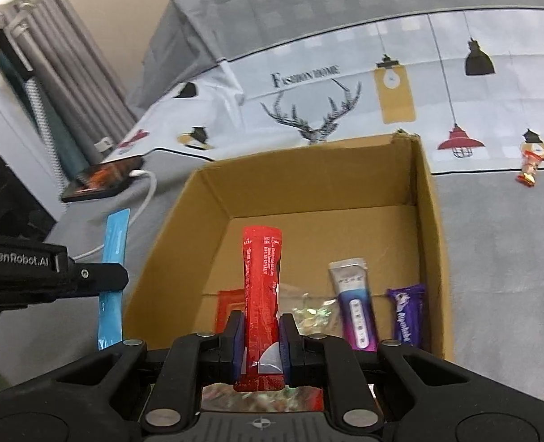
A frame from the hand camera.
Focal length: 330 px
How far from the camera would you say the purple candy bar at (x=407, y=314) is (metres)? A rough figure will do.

The camera is 0.28 metres from the purple candy bar at (x=407, y=314).

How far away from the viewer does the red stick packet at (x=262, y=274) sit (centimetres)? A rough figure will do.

13 centimetres, roughly.

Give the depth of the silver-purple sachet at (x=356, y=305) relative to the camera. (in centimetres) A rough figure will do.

About 31 centimetres from the camera.

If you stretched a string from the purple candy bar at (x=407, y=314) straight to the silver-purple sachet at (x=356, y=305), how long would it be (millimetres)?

Estimated: 54 millimetres.

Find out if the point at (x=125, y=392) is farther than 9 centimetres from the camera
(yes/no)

No

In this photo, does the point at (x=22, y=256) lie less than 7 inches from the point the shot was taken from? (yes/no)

Yes

